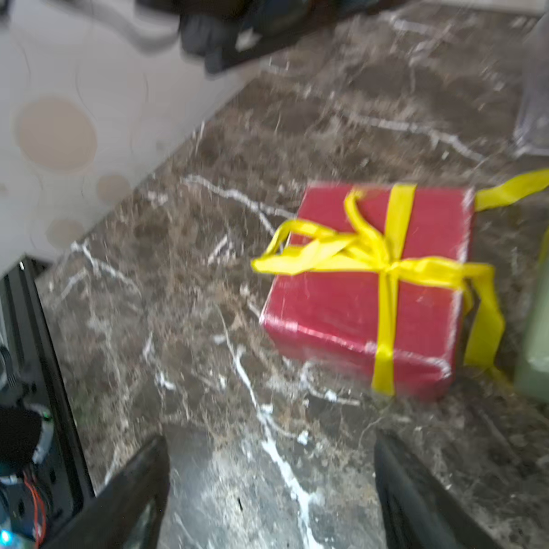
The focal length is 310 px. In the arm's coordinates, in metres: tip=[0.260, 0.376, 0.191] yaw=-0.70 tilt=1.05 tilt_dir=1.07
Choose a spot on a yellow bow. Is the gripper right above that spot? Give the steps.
Yellow bow: at (380, 257)
Spot straight below the gripper: (348, 464)
Error right in the image ≈ 0.048 m
Error up in the image ≈ 0.117 m
Image right, in the arm's axes = (cos(yaw), sin(yaw)) = (cos(-0.70), sin(-0.70)) = (0.765, -0.644)
Image up, in the arm's axes = (-sin(yaw), cos(yaw)) = (0.644, 0.765)
Move = error right × image right + error up × image up = 0.048 × (0.765, -0.644) + 0.117 × (0.644, 0.765) = (0.112, 0.059) m
New position = tip + move = (0.260, 0.376) + (0.112, 0.059) = (0.372, 0.435) m
Distance to move = √(0.112² + 0.059²) = 0.127 m
Lined up (within 0.02 m)? 0.127 ≥ 0.02, so no
